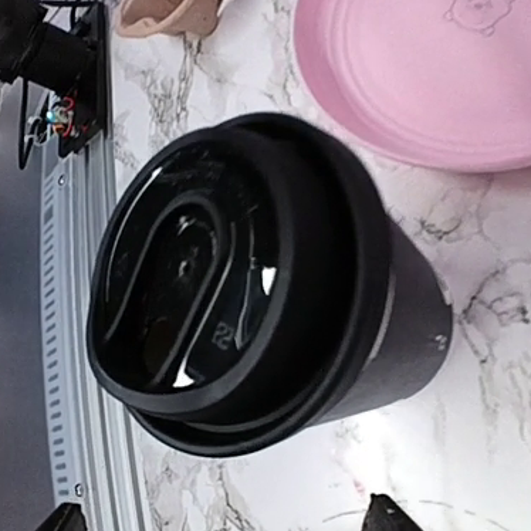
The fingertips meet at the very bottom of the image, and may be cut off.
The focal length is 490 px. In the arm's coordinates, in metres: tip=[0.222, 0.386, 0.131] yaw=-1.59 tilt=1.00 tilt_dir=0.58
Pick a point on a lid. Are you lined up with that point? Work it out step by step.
Lid: at (213, 280)
Spot straight below the gripper: (416, 472)
Offset right in the picture ≈ 0.002 m
Offset up in the picture ≈ 0.053 m
Picture right, in the arm's axes = (cos(yaw), sin(yaw)) = (cos(-1.59), sin(-1.59)) = (-0.019, -1.000)
Picture up, in the arm's axes = (-sin(yaw), cos(yaw)) = (1.000, -0.019)
Move = offset right × picture right + offset up × picture up = 0.002 × (-0.019, -1.000) + 0.053 × (1.000, -0.019) = (0.053, -0.003) m
New position = tip + move = (0.222, 0.386) + (0.053, -0.003) = (0.275, 0.383) m
Length of the move = √(0.053² + (-0.003)²) = 0.053 m
Lined up (within 0.02 m)? 0.053 ≥ 0.02, so no
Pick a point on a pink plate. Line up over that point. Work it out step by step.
Pink plate: at (473, 57)
Spot straight below the gripper: (416, 472)
Offset right in the picture ≈ 0.060 m
Offset up in the picture ≈ 0.173 m
Picture right, in the arm's axes = (cos(yaw), sin(yaw)) = (cos(-1.59), sin(-1.59)) = (-0.019, -1.000)
Picture up, in the arm's axes = (-sin(yaw), cos(yaw)) = (1.000, -0.019)
Move = offset right × picture right + offset up × picture up = 0.060 × (-0.019, -1.000) + 0.173 × (1.000, -0.019) = (0.172, -0.063) m
New position = tip + move = (0.222, 0.386) + (0.172, -0.063) = (0.394, 0.323) m
Length of the move = √(0.172² + (-0.063)²) = 0.183 m
Lined up before the move (within 0.02 m)? 0.183 ≥ 0.02, so no
